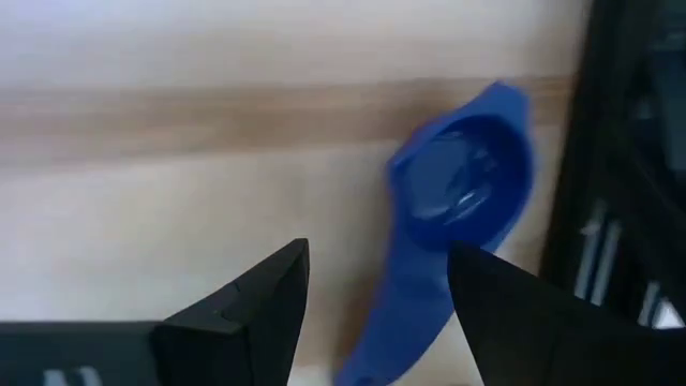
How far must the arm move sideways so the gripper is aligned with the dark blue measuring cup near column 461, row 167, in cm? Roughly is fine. right 4 cm
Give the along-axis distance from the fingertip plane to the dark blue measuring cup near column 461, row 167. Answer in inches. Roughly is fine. approx. 2 in
